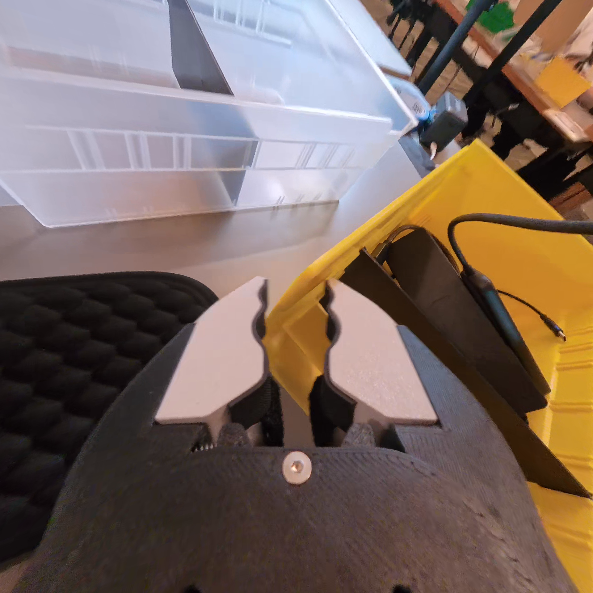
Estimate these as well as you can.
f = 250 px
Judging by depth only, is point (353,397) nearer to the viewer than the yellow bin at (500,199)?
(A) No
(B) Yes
B
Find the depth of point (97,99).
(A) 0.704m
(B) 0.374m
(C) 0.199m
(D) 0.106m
D
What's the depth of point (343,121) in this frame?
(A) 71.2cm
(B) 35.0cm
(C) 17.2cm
C
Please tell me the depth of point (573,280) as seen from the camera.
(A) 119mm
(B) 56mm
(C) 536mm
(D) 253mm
D
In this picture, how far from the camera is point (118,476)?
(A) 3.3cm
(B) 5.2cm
B
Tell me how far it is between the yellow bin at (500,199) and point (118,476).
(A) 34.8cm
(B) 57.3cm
A
